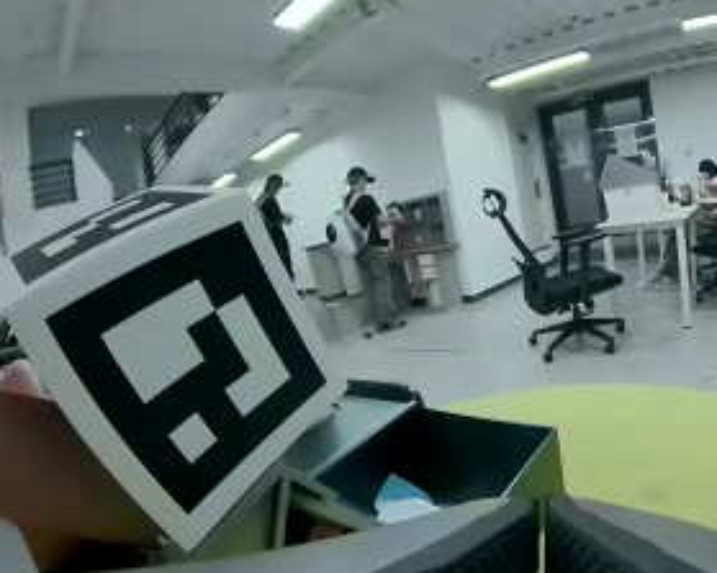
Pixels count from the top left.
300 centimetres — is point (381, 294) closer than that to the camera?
No
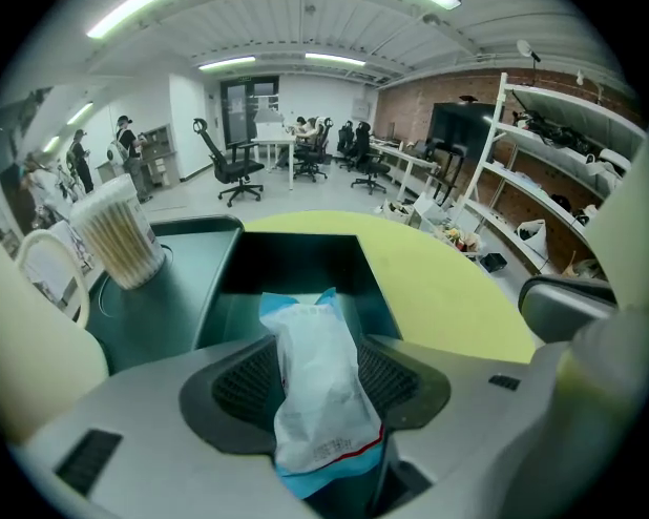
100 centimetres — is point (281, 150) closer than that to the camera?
No
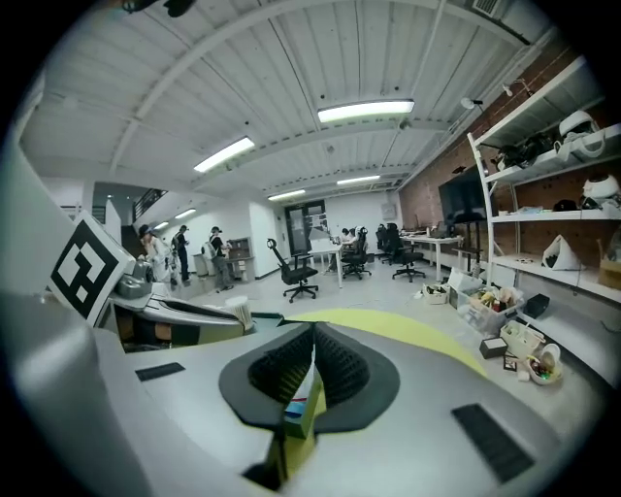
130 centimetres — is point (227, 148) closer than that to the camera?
No
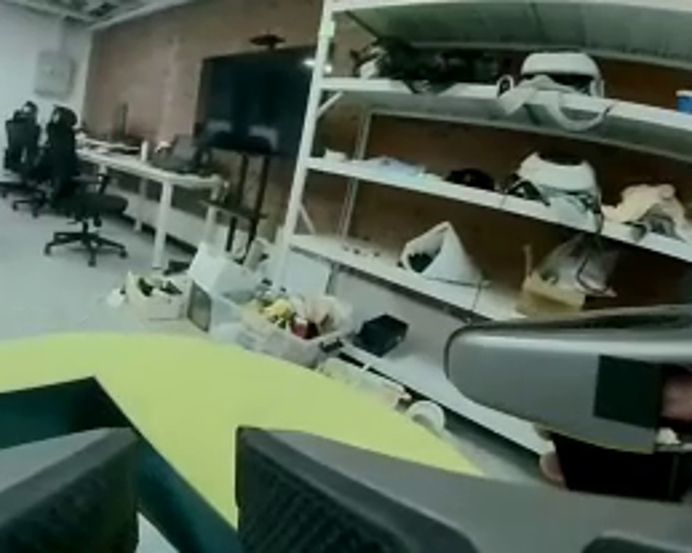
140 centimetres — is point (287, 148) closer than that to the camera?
No
